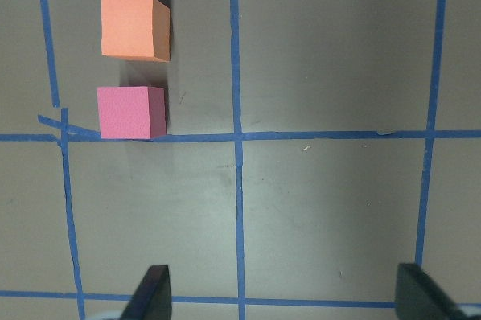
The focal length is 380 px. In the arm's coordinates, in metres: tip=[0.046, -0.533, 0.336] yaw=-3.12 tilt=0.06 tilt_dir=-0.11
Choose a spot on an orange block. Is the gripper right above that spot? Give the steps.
Orange block: at (135, 22)
Going straight down, the gripper lands at: (285, 157)
Error right in the picture: about -0.161 m
Error up in the picture: about 0.158 m
Picture right, in the arm's axes = (cos(yaw), sin(yaw)) = (cos(-3.12), sin(-3.12)) = (-1.000, -0.022)
Picture up, in the arm's axes = (-sin(yaw), cos(yaw)) = (0.022, -1.000)
Move = error right * picture right + error up * picture up = -0.161 * (-1.000, -0.022) + 0.158 * (0.022, -1.000) = (0.164, -0.154) m
New position = tip + move = (0.046, -0.533) + (0.164, -0.154) = (0.210, -0.687) m
Distance to move = sqrt(0.164^2 + (-0.154)^2) = 0.225 m
Lined up (within 0.02 m)? 0.225 >= 0.02, so no
